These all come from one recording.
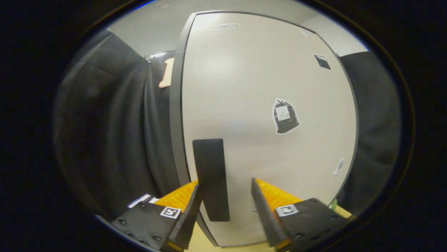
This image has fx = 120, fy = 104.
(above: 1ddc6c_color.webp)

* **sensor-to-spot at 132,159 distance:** 56.1 centimetres
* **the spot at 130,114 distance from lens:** 59.3 centimetres
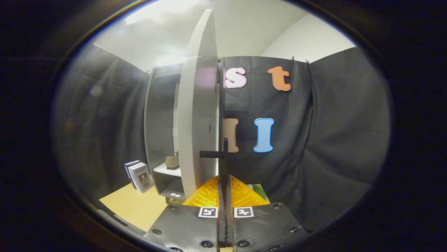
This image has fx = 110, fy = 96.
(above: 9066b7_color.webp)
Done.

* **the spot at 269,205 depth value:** 6.5 centimetres
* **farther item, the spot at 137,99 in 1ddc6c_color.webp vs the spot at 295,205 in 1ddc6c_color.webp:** the spot at 137,99 in 1ddc6c_color.webp
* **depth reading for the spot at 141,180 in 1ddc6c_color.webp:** 56.9 centimetres
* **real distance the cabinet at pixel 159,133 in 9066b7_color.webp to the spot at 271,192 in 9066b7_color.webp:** 115.4 centimetres
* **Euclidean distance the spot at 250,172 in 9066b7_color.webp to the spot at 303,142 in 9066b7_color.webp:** 55.0 centimetres
